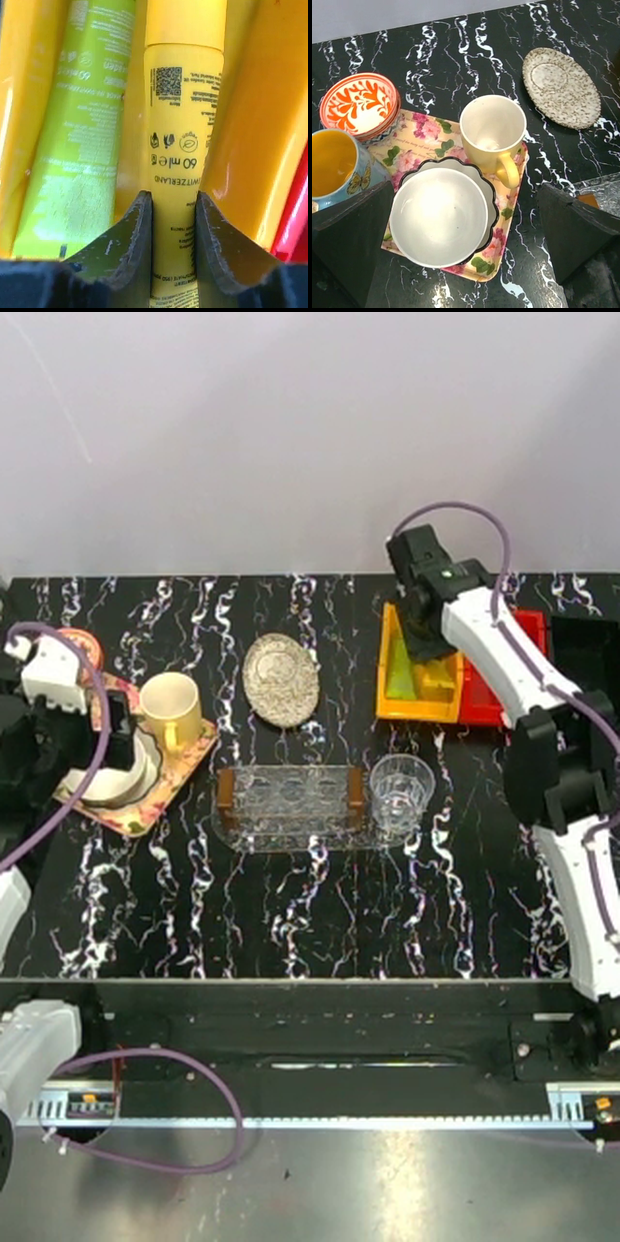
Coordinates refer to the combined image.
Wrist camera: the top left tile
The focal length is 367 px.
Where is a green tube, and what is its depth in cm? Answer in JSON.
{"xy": [88, 94], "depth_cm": 16.1}
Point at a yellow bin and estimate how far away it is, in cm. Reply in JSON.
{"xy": [279, 66], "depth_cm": 16.4}
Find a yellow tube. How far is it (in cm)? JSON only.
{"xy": [181, 75], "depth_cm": 12.0}
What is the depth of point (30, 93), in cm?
13.4
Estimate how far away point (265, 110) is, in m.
0.17
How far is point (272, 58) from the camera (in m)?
0.17
